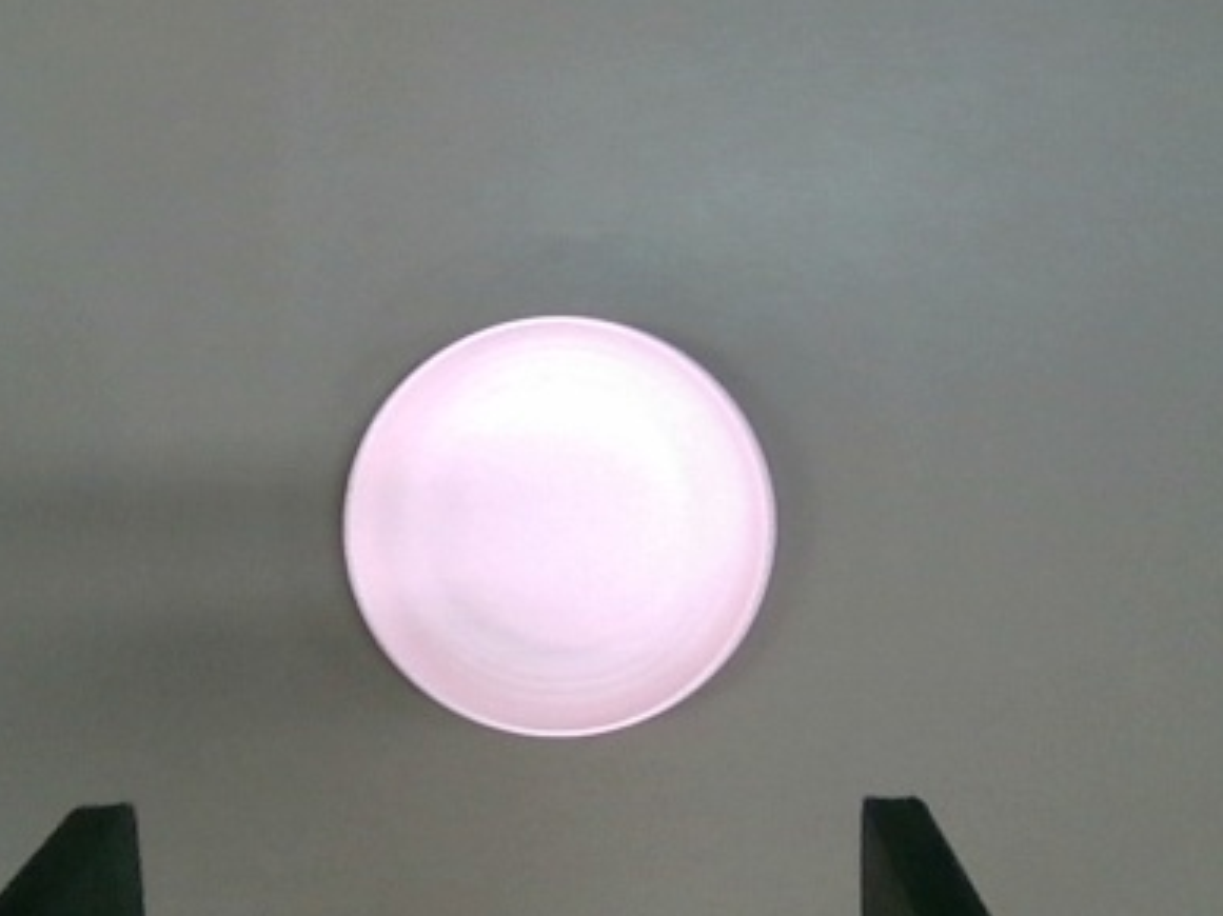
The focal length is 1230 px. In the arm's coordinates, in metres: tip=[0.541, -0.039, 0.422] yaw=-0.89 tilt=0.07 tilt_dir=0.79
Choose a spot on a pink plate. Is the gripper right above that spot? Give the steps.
Pink plate: at (557, 506)
Where the gripper would land: (559, 460)
Gap right in the picture ≈ -0.001 m
Gap up in the picture ≈ -0.021 m
Picture right, in the arm's axes = (cos(yaw), sin(yaw)) = (cos(-0.89), sin(-0.89)) = (0.629, -0.777)
Picture up, in the arm's axes = (-sin(yaw), cos(yaw)) = (0.777, 0.629)
Move = gap right · picture right + gap up · picture up = -0.001 · (0.629, -0.777) + (-0.021) · (0.777, 0.629) = (-0.017, -0.012) m
Target = tip + move = (0.541, -0.039) + (-0.017, -0.012) = (0.524, -0.051) m
Length of the move = √((-0.017)² + (-0.012)²) = 0.021 m
Lined up (within 0.02 m)? 0.021 ≥ 0.02, so no
